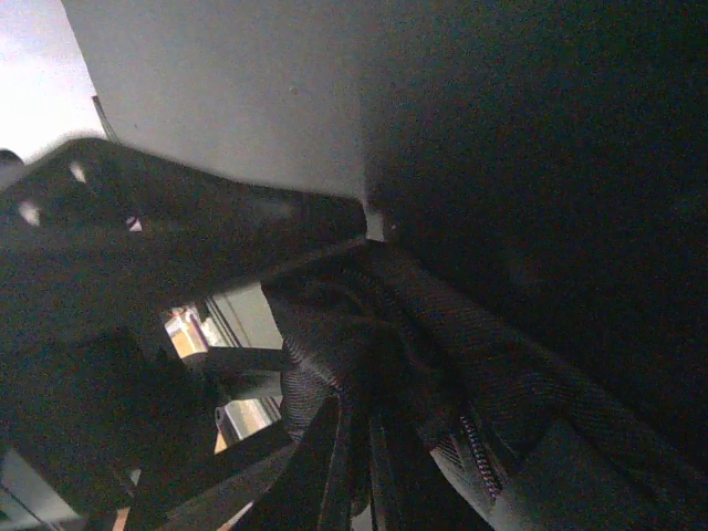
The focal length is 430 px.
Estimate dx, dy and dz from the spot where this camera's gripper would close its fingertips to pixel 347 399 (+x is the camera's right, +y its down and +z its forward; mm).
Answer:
(-3, -8, -14)

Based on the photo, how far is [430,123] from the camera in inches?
3.05

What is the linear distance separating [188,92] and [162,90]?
0.185ft

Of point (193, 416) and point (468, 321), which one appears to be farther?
point (193, 416)

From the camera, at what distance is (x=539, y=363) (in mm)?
74

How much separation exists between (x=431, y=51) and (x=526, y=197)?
1.12 inches

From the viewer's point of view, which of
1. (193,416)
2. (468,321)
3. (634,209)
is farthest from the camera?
(193,416)

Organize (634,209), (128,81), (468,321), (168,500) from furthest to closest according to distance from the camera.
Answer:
(128,81), (168,500), (468,321), (634,209)

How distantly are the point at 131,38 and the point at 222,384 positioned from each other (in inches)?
8.70

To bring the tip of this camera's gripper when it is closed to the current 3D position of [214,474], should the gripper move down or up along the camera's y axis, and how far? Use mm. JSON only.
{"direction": "down", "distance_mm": 25}

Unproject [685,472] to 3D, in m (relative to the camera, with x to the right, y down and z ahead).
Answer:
(0.048, 0.029, 0.061)

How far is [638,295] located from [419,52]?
51 mm

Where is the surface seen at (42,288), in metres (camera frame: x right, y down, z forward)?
(-0.052, 0.004, 0.073)

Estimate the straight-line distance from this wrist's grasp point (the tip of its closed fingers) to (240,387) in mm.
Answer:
72

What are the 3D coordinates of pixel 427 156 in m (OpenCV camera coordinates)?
(0.015, -0.021, 0.081)

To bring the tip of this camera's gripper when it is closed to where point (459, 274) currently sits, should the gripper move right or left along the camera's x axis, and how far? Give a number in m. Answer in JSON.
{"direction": "right", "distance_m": 0.019}

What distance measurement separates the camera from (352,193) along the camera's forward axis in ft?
0.36

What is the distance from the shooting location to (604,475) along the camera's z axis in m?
0.07

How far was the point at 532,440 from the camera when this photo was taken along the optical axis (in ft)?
0.25

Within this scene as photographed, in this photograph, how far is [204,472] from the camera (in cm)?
12.1

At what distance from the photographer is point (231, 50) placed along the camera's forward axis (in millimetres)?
138

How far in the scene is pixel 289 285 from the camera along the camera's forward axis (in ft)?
0.32

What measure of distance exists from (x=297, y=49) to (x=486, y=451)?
0.10 meters

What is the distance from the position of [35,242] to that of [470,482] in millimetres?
95

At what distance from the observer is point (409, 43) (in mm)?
74

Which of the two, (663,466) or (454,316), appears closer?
(663,466)
